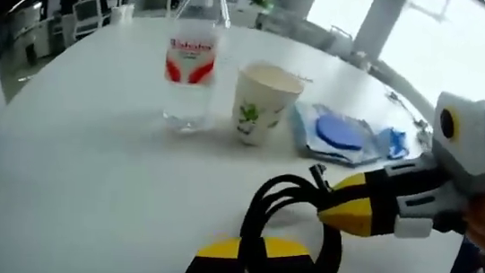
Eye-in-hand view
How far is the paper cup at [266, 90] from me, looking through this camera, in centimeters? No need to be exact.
17 cm
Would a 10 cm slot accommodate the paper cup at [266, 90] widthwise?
yes
